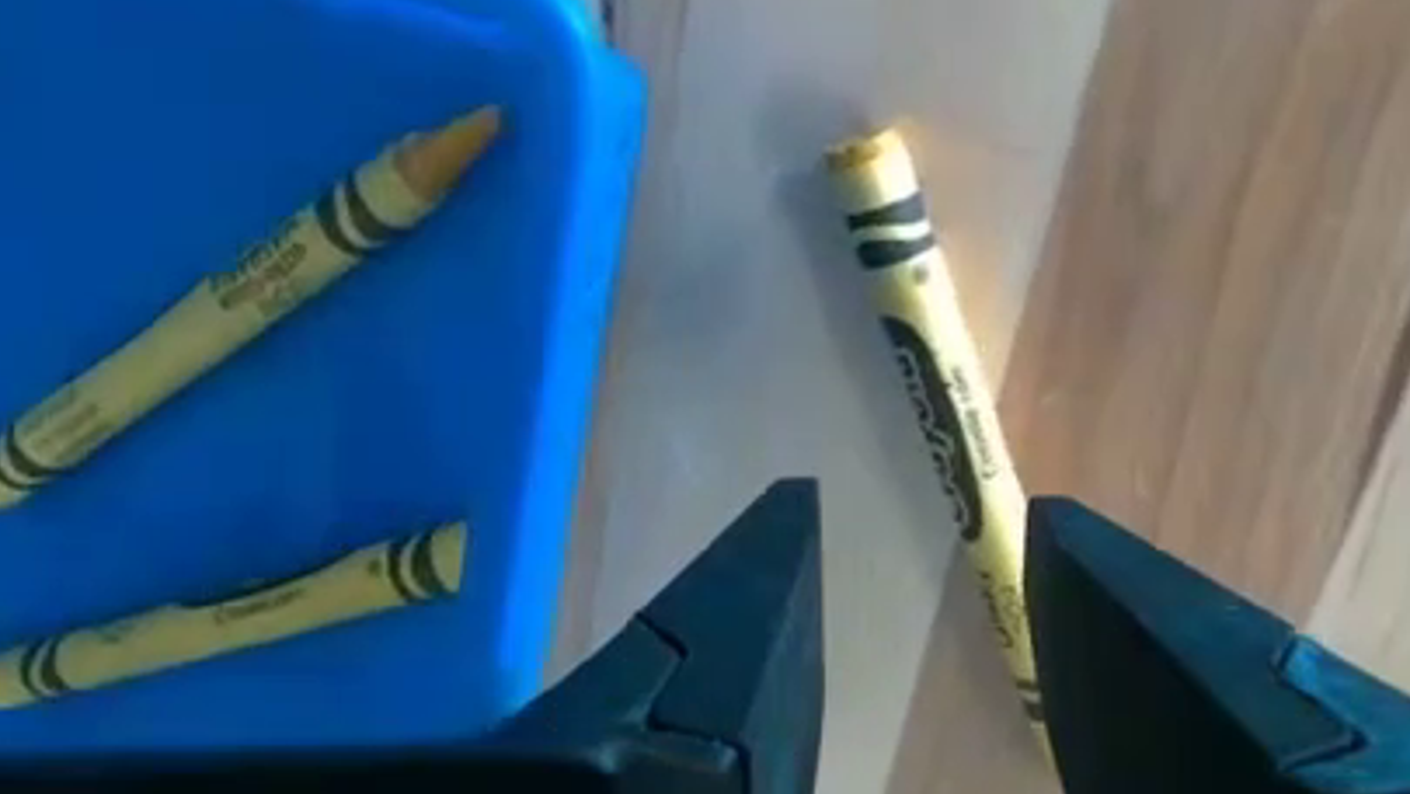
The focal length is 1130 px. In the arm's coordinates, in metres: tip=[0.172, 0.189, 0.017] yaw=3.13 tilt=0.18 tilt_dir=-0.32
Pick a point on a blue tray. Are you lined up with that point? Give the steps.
Blue tray: pixel (106, 26)
Where the gripper would land: (968, 444)
Error right in the image ≈ -0.103 m
Error up in the image ≈ 0.047 m
Image right, in the arm's axes = (cos(yaw), sin(yaw)) = (cos(3.13), sin(3.13)) = (-1.000, 0.012)
Image up, in the arm's axes = (-sin(yaw), cos(yaw)) = (-0.012, -1.000)
Move = error right * image right + error up * image up = -0.103 * (-1.000, 0.012) + 0.047 * (-0.012, -1.000) = (0.102, -0.048) m
New position = tip + move = (0.172, 0.189) + (0.102, -0.048) = (0.274, 0.141) m
Distance to move = sqrt(0.102^2 + (-0.048)^2) = 0.113 m
Lined up (within 0.02 m)? 0.113 >= 0.02, so no
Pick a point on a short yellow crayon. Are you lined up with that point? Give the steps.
Short yellow crayon: pixel (872, 165)
Where the gripper would land: (968, 444)
Error right in the image ≈ -0.011 m
Error up in the image ≈ 0.033 m
Image right, in the arm's axes = (cos(yaw), sin(yaw)) = (cos(3.13), sin(3.13)) = (-1.000, 0.012)
Image up, in the arm's axes = (-sin(yaw), cos(yaw)) = (-0.012, -1.000)
Move = error right * image right + error up * image up = -0.011 * (-1.000, 0.012) + 0.033 * (-0.012, -1.000) = (0.011, -0.033) m
New position = tip + move = (0.172, 0.189) + (0.011, -0.033) = (0.183, 0.156) m
Distance to move = sqrt(0.011^2 + (-0.033)^2) = 0.035 m
Lined up (within 0.02 m)? 0.035 >= 0.02, so no
